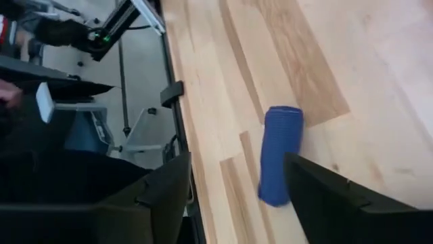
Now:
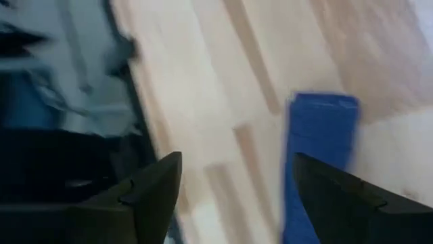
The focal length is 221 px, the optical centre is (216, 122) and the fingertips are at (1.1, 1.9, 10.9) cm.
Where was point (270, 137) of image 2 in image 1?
[259, 138]
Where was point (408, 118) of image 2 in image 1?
[330, 122]
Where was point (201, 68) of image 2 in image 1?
[222, 99]
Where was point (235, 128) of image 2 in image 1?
[240, 134]
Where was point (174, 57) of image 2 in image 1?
[206, 93]
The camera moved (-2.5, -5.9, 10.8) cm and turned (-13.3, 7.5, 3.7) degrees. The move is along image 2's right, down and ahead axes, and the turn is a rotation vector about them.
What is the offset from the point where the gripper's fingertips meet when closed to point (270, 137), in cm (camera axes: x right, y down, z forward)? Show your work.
Same point in image 1: (259, 138)
Lens distortion: small
Without the rotation = (259, 138) rotated by (13.3, -7.5, -3.7) degrees = (229, 85)
Disparity in y = 85 - 137 = -52 px
Pixels from centre = 85 - 122 = -37 px
Depth = (focal length * move down - pixels from centre * move ahead) / disparity = (221 * (-5.9) - (-37) * 10.8) / (-52) = (-1303.9 - (-399.6)) / (-52) = -904.3 / (-52) = 17.4 cm
Right of the camera = (x - centre x) * depth / focal length = (270 - 216) * 17.4 / 221 = 4.3 cm
Down from the camera = (y - centre y) * depth / focal length = (137 - 122) * 17.4 / 221 = 1.2 cm
From the fingertips = (right, down, depth) - fingertips = (4.3, 1.2, 17.4) - (1.1, 1.9, 10.9) = (3.2, -0.7, 6.5) cm
Between the fingers? no
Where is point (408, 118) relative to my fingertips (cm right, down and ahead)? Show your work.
Same point in image 1: (330, 122)
Lens distortion: small
Without the rotation = (330, 122) rotated by (13.3, -7.5, -3.7) degrees = (296, 65)
Disparity in x = 296 - 408 = -112 px
Pixels from centre = 296 - 216 = 80 px
Depth = (focal length * move right - pixels from centre * move ahead) / disparity = (221 * (-2.5) - 80 * 10.8) / (-112) = (-552.5 - 864) / (-112) = -1416.5 / (-112) = 12.6 cm
Right of the camera: about 11.1 cm
Down from the camera: about -0.3 cm
From the fingertips = (right, down, depth) - fingertips = (11.1, -0.3, 12.6) - (1.1, 1.9, 10.9) = (10.0, -2.2, 1.7) cm
Between the fingers? no
